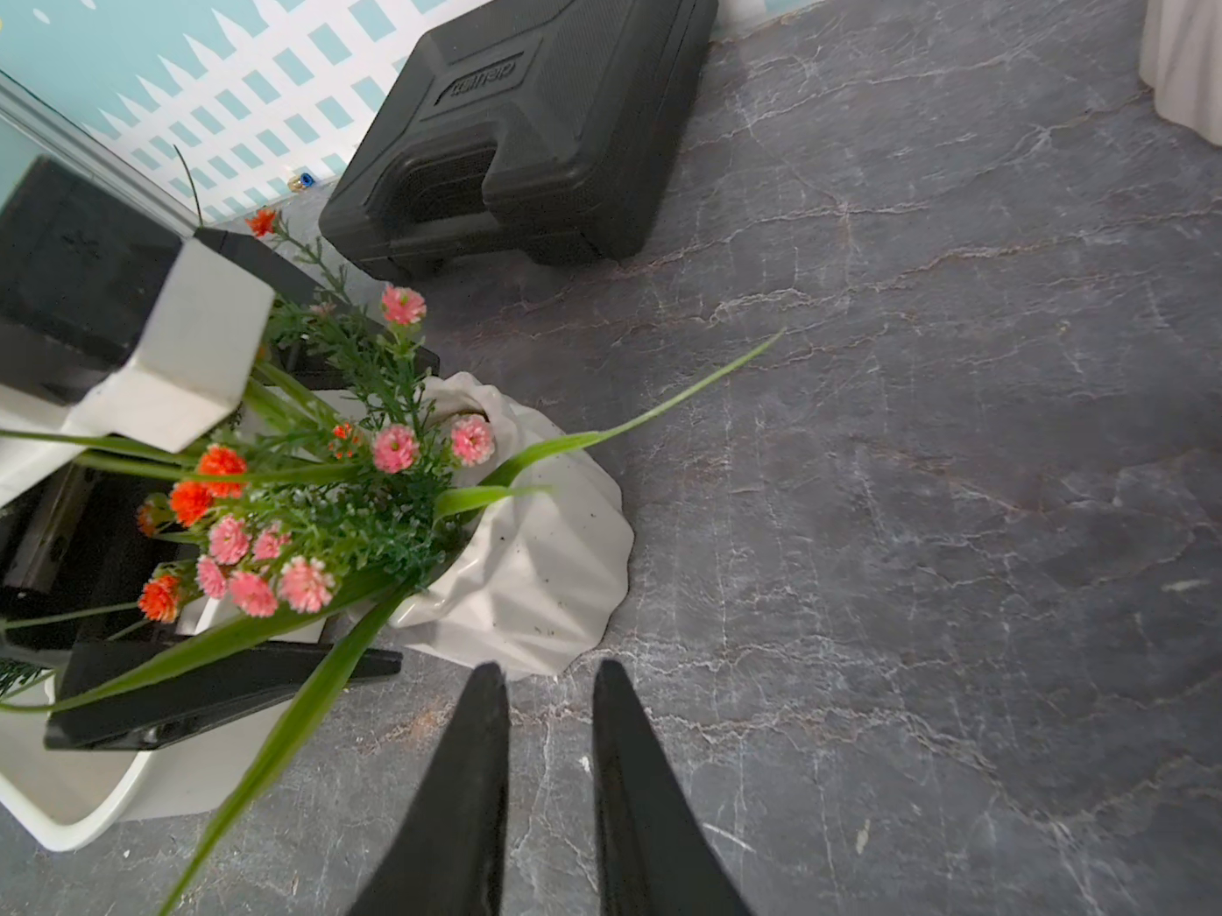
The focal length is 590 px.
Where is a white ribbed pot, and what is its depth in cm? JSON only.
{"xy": [525, 558], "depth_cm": 17.7}
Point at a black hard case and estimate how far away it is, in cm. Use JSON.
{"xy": [525, 111], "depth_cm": 31.2}
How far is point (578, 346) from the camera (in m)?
0.302
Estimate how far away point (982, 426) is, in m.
0.186
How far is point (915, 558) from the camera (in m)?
0.179
